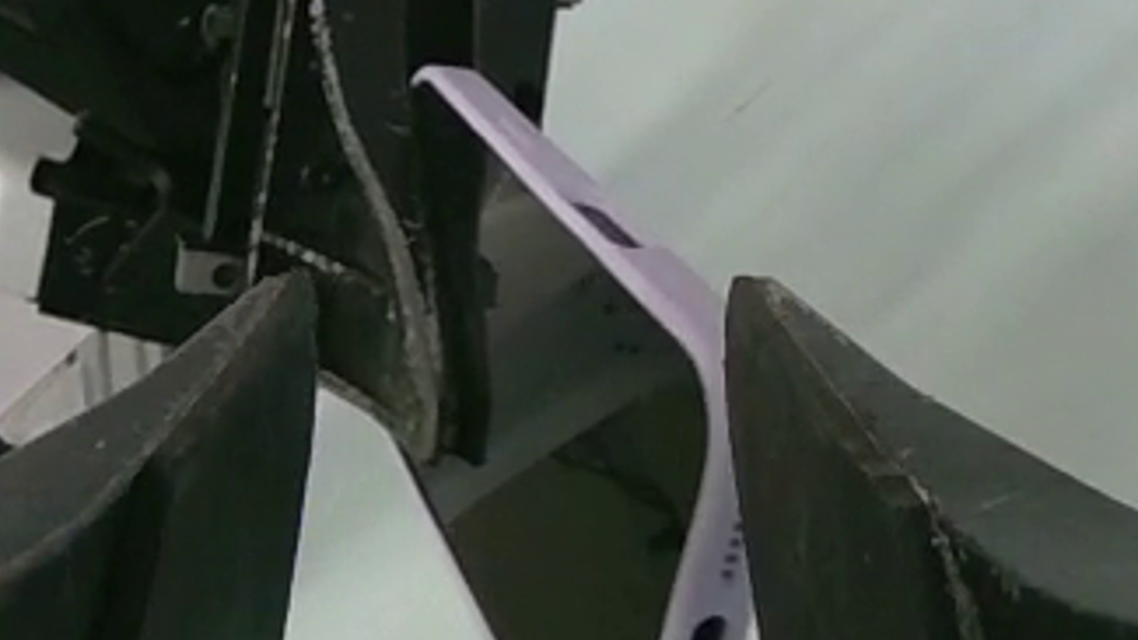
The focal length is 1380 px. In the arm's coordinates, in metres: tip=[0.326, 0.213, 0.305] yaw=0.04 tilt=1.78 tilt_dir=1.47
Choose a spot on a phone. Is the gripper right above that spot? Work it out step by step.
Phone: at (597, 529)
Going straight down, the gripper lands at: (703, 489)
Error right in the picture ≈ -0.024 m
Error up in the picture ≈ 0.012 m, after correcting for the viewing angle (in raw pixels, the point is below the landing spot)
Picture right, in the arm's axes = (cos(yaw), sin(yaw)) = (cos(0.04), sin(0.04)) = (0.999, 0.040)
Picture up, in the arm's axes = (-sin(yaw), cos(yaw)) = (-0.040, 0.999)
Move = error right × picture right + error up × picture up = -0.024 × (0.999, 0.040) + 0.012 × (-0.040, 0.999) = (-0.024, 0.011) m
Target = tip + move = (0.326, 0.213) + (-0.024, 0.011) = (0.302, 0.224) m
Length of the move = √((-0.024)² + 0.011²) = 0.026 m
Lined up (within 0.02 m)? 0.026 ≥ 0.02, so no
